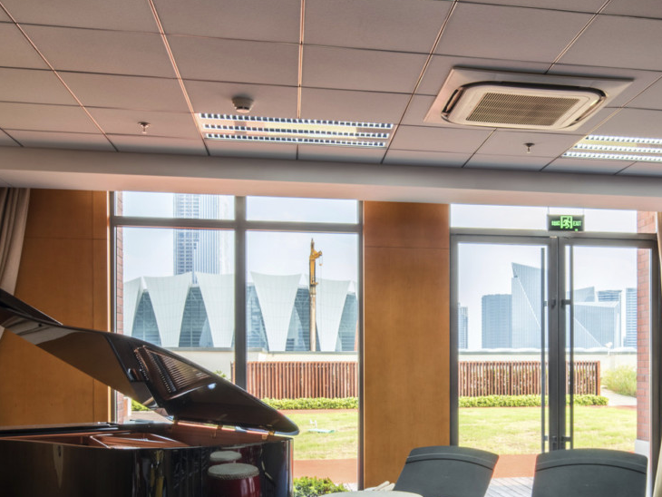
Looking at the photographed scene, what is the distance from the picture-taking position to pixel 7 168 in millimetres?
5476

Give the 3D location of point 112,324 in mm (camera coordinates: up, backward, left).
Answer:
(-633, -6476, 1703)

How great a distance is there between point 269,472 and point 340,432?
3007 mm

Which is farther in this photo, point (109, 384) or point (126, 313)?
point (126, 313)

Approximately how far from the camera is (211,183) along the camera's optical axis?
221 inches

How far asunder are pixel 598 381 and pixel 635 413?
0.52 m

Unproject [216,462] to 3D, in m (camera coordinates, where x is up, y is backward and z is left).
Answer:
(-0.94, -3.37, 0.49)

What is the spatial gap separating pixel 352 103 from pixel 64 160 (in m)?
2.17

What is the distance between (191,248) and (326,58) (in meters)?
3.22

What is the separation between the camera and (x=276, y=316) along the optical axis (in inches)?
256

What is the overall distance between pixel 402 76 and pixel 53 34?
151 centimetres

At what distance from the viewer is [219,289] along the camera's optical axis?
6.53 meters

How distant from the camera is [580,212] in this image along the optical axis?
21.5ft

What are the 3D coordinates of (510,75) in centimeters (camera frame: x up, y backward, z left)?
(84, -373, -88)

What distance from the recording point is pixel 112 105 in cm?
447

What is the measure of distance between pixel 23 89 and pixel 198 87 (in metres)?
0.88

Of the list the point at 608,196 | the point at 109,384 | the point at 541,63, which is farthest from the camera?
the point at 608,196

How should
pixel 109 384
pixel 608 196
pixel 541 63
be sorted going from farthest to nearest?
pixel 608 196
pixel 109 384
pixel 541 63

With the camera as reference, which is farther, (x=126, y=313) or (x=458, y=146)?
(x=126, y=313)

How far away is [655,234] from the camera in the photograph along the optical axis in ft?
21.6

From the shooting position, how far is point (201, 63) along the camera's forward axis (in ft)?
12.4

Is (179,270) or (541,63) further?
(179,270)

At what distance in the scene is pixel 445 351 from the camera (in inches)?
249
